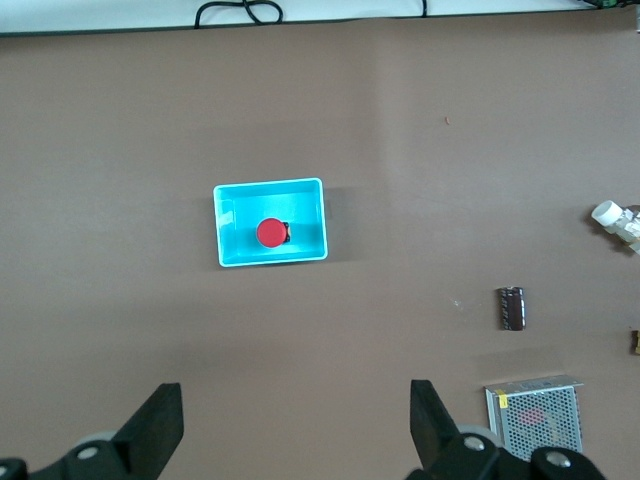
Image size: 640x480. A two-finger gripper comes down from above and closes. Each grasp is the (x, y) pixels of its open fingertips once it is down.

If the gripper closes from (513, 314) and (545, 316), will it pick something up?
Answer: No

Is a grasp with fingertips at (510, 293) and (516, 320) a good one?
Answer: No

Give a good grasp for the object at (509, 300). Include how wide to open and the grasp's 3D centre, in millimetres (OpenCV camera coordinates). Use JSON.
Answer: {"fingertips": [[495, 308], [525, 306]], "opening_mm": 46, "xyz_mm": [281, 95, 578]}

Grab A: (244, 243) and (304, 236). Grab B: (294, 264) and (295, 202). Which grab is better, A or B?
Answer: A

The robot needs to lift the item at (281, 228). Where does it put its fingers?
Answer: [[270, 254], [276, 211]]

